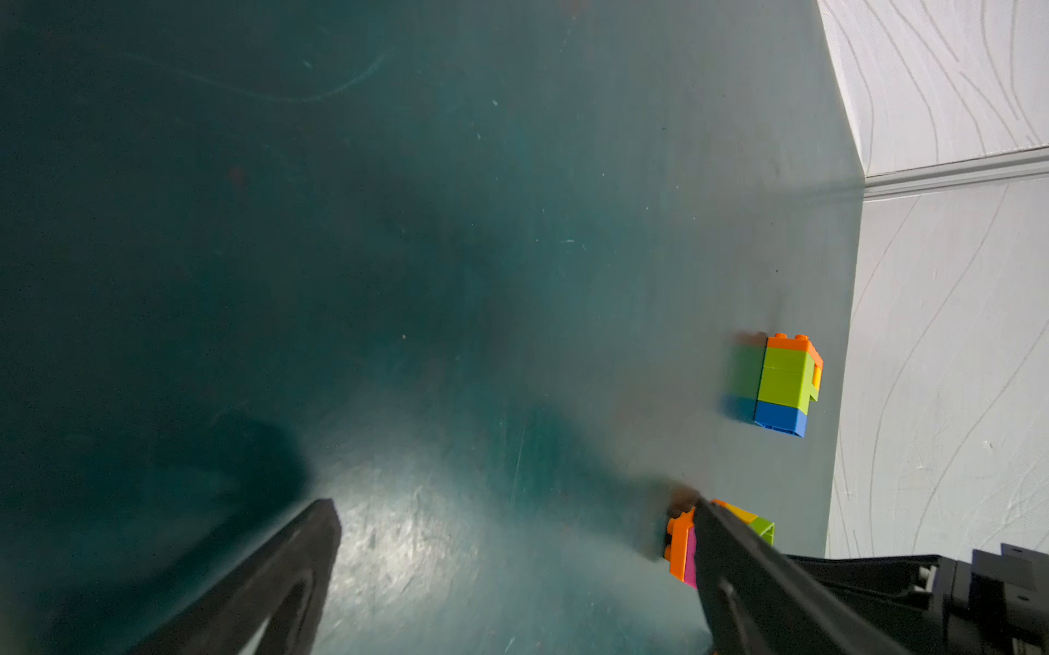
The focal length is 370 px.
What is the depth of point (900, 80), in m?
0.466
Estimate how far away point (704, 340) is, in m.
0.251
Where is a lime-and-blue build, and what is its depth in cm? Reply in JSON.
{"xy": [792, 369], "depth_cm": 31.5}
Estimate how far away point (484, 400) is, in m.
0.135
